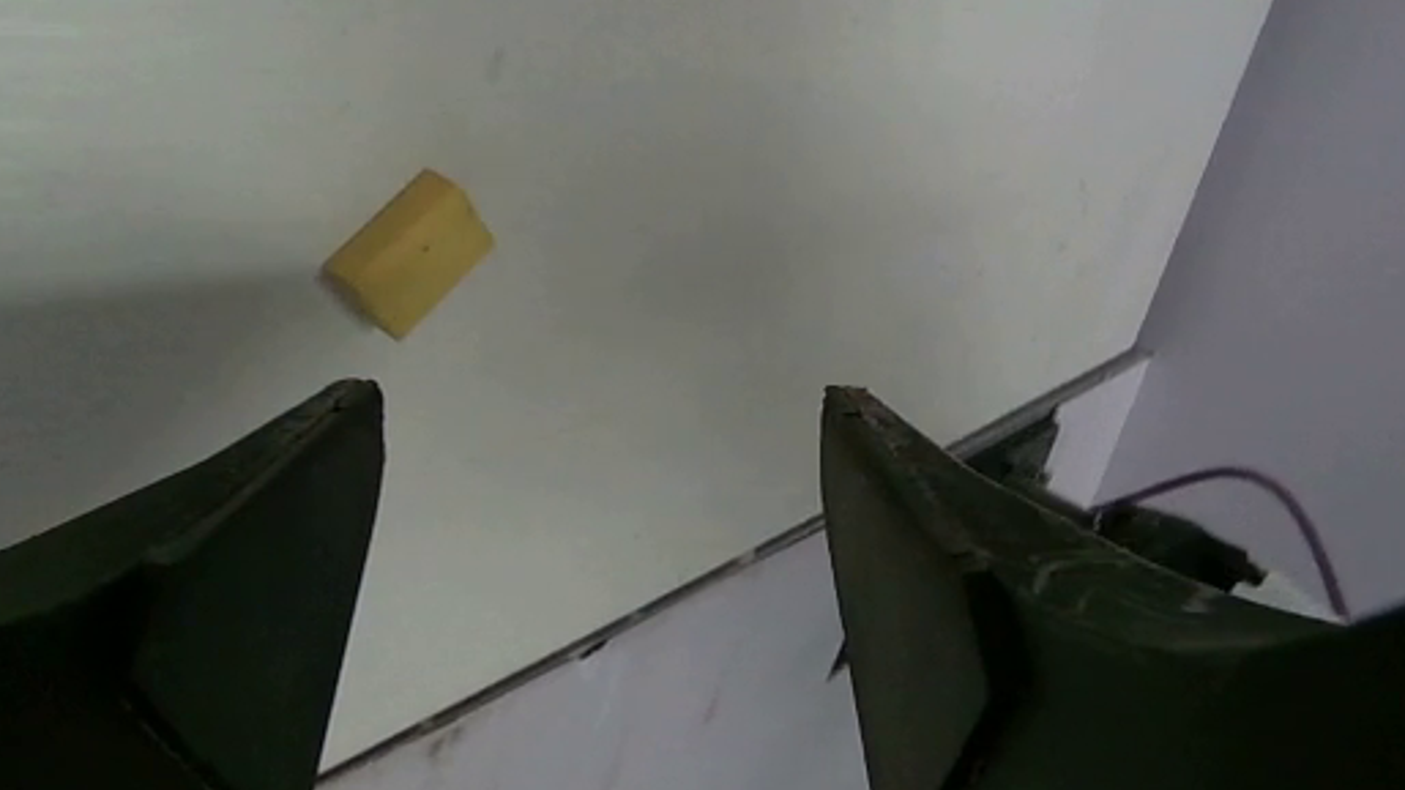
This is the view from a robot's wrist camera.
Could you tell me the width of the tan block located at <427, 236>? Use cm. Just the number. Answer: 2.3
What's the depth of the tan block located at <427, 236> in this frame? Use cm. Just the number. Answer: 23.5
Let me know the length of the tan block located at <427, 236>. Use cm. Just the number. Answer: 3.3
